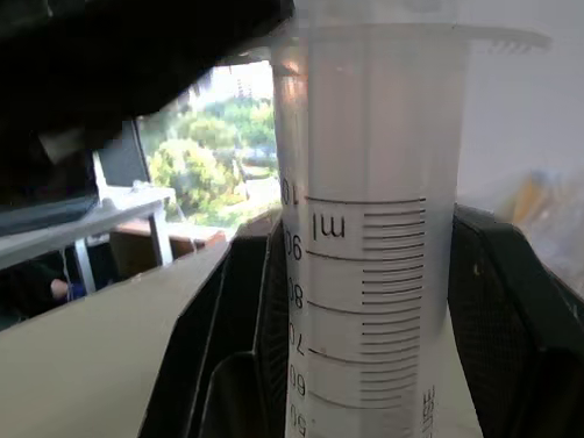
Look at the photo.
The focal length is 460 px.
Which one is farther, camera-wise: the graduated barrel located at (367,275) or the spot at pixel (50,141)?
The spot at pixel (50,141)
Check whether the distance from the camera to the spot at pixel (364,62) is below 4 inches.
Yes
The spot at pixel (304,0) — depth?
3 inches
How far from the camera would you say the spot at pixel (280,264) is?
3 inches
Is the spot at pixel (299,332) in excess of 5.1 inches from the lens?
No
